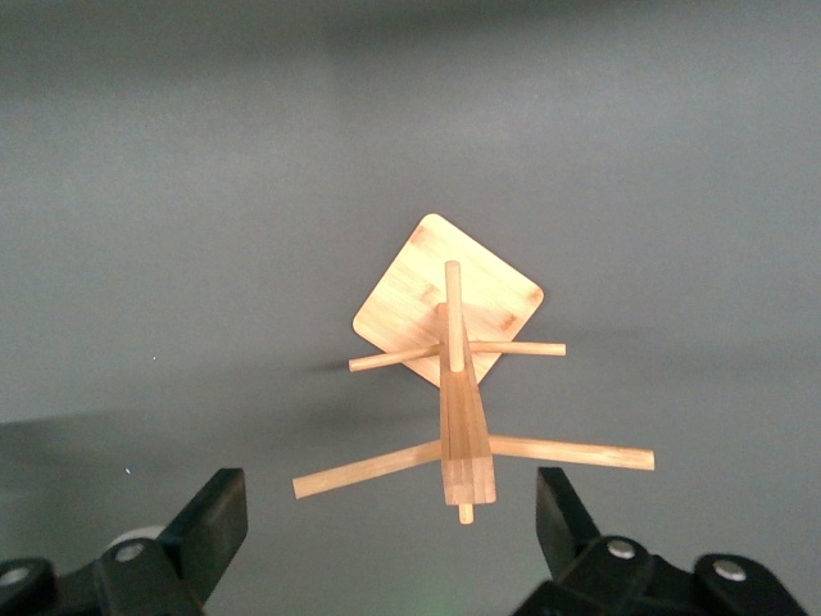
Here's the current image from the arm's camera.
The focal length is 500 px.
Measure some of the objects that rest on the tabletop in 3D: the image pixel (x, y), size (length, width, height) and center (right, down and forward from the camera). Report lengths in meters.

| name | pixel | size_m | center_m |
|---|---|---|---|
| wooden stand | [441, 347] | [0.198, 0.158, 0.339] | [0.050, 0.049, 0.406] |

